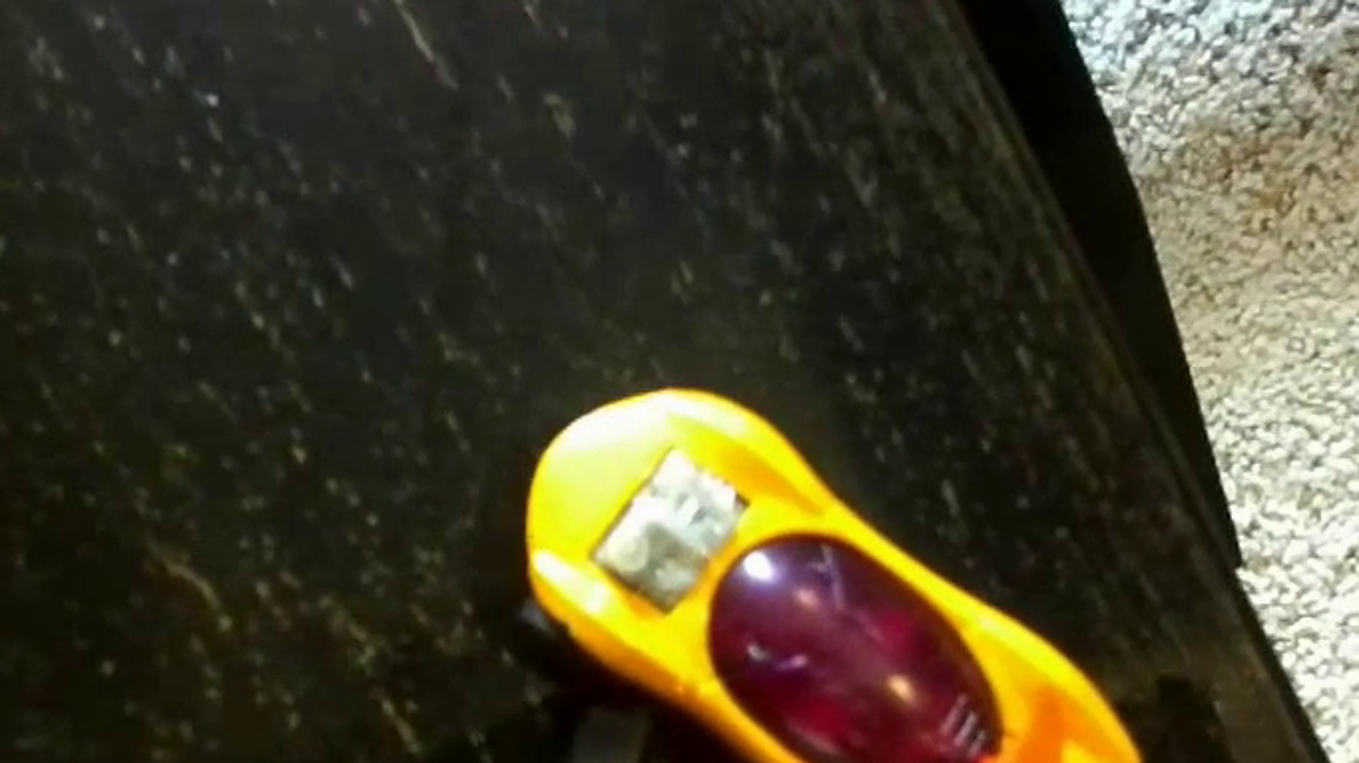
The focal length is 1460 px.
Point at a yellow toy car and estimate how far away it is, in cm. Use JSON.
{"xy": [831, 664], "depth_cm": 14.7}
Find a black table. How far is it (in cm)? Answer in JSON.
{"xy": [90, 337], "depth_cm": 15.2}
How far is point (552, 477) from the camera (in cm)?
15.4
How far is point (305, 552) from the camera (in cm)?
15.8
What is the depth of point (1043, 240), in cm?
18.2
